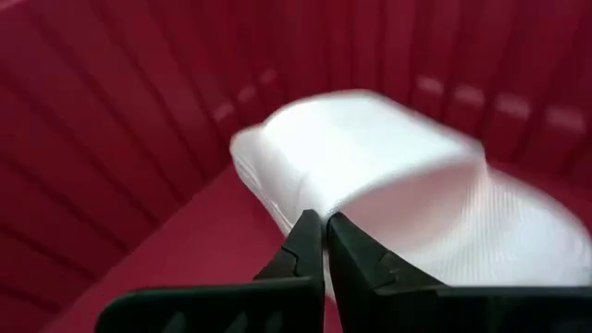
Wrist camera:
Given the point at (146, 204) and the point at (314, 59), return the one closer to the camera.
The point at (146, 204) is closer.

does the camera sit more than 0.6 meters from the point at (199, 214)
no

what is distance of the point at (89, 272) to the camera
Depth: 0.245 meters.

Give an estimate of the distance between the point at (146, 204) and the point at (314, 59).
Around 0.217 meters, point to point.

